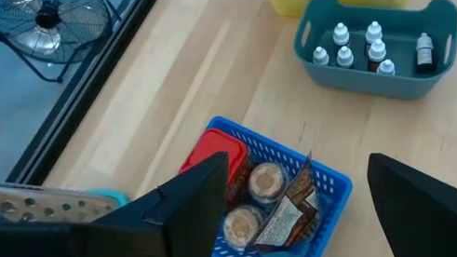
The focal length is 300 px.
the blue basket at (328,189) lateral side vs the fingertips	Right.
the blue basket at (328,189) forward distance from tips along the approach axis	14.0 cm.
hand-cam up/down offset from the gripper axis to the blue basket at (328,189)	10.6 cm down.
